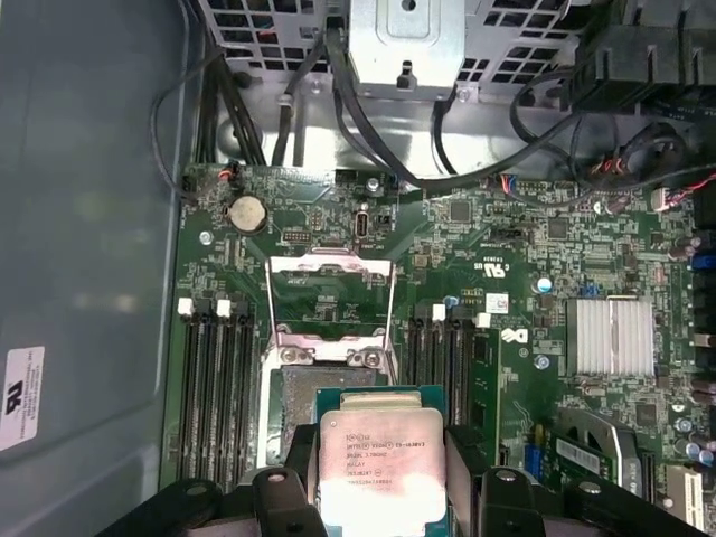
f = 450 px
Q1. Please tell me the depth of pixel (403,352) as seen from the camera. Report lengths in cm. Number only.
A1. 25.1

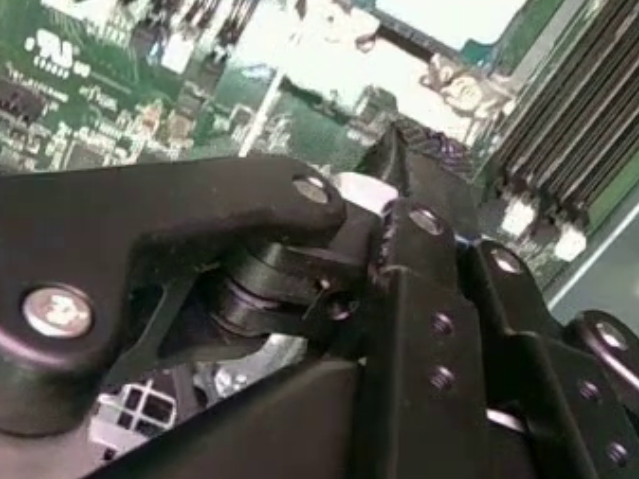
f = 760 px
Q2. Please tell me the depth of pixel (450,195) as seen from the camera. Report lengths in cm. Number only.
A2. 14.2

